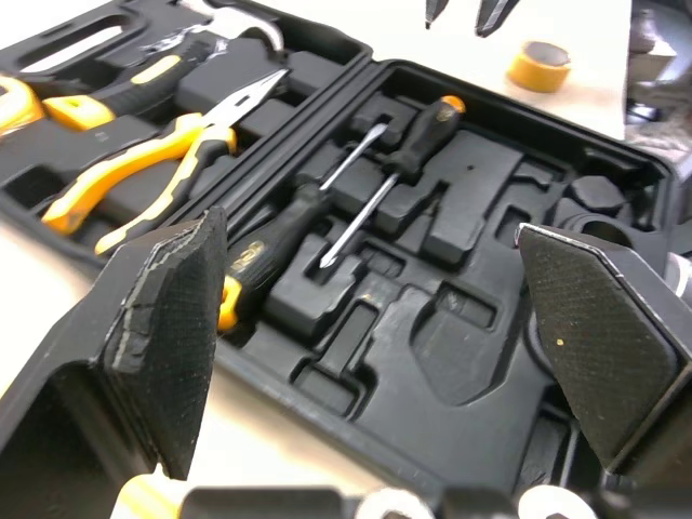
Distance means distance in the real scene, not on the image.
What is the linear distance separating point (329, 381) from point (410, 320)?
0.043m

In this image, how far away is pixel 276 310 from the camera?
0.604 feet

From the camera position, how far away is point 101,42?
0.270m

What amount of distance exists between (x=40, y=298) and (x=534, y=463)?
0.239m

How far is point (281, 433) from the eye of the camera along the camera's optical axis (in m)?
0.175

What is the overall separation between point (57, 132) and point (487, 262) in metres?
0.237

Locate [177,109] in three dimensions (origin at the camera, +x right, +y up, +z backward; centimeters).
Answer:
(-10.5, 9.2, -26.2)

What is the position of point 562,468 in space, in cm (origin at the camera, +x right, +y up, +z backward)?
(8.0, -7.8, -15.6)

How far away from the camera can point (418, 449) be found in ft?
0.506

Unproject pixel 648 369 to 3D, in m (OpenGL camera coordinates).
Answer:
(0.044, -0.016, -0.061)

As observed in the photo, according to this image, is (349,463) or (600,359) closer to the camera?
(600,359)

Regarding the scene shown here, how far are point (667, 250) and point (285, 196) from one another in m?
0.193

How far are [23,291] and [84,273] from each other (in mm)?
58

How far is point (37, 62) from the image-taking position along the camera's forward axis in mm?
262

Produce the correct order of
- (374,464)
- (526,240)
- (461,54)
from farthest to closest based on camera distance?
(461,54), (374,464), (526,240)

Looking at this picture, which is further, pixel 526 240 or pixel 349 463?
pixel 349 463

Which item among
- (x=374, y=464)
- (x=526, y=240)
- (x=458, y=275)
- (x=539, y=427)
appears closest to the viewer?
(x=526, y=240)

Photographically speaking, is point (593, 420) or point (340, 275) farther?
point (340, 275)

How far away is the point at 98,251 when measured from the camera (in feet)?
0.606

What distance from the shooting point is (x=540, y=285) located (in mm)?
93

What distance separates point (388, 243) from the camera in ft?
0.727

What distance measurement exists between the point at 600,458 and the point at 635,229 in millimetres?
179

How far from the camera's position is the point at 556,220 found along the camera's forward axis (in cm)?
22.3
